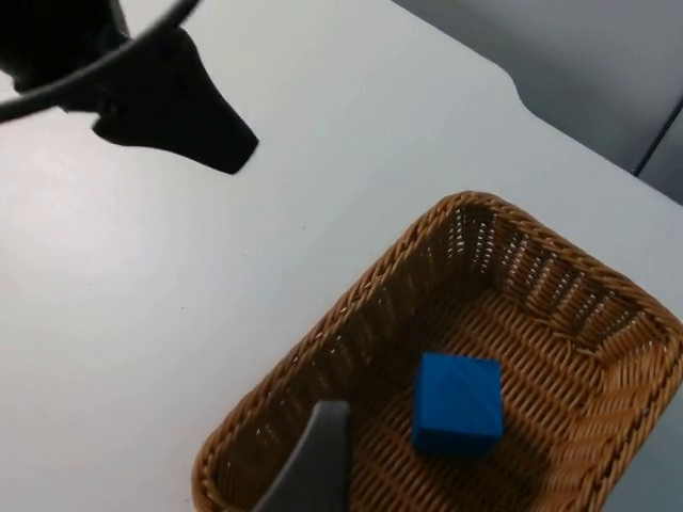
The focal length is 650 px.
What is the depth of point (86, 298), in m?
0.489
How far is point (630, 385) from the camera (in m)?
0.427
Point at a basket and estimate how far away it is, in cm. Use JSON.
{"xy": [477, 282], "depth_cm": 50.1}
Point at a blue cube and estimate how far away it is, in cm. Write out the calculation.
Location: (456, 400)
Edge pixels: (455, 453), (461, 356)
Apparent size = √((461 - 455)² + (453 - 356)²) = 97 px
Actual size ≈ 6.2 cm
Depth = focal length × actual size / apparent size = 650 × 6.2 / 97 = 41.5 cm
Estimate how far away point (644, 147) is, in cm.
61.8
